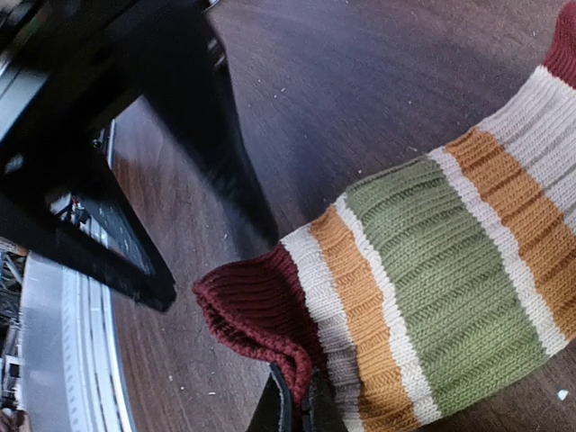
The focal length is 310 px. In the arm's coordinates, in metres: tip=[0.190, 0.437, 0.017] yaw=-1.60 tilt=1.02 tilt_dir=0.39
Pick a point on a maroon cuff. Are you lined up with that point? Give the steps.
Maroon cuff: at (256, 305)
Going straight down, the gripper lands at: (309, 376)
Offset right in the image: about -0.007 m
Offset up in the image: about 0.024 m
Image right, in the arm's axes = (cos(yaw), sin(yaw)) = (cos(-1.60), sin(-1.60)) = (-0.029, -1.000)
Image up, in the arm's axes = (-sin(yaw), cos(yaw)) = (1.000, -0.029)
Move = offset right * image right + offset up * image up = -0.007 * (-0.029, -1.000) + 0.024 * (1.000, -0.029) = (0.024, 0.006) m
Goal = tip + move = (0.190, 0.437) + (0.024, 0.006) = (0.214, 0.443) m
Distance to move = sqrt(0.024^2 + 0.006^2) = 0.025 m
Lined up (within 0.02 m)? 0.025 >= 0.02, so no
